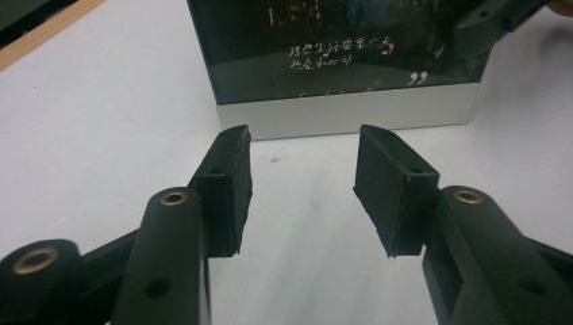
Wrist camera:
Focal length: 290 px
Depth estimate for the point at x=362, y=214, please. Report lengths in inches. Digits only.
6.4

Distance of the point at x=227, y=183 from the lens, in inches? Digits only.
3.0

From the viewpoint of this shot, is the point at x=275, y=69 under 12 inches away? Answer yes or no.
Yes

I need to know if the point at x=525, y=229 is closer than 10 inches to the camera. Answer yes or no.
Yes

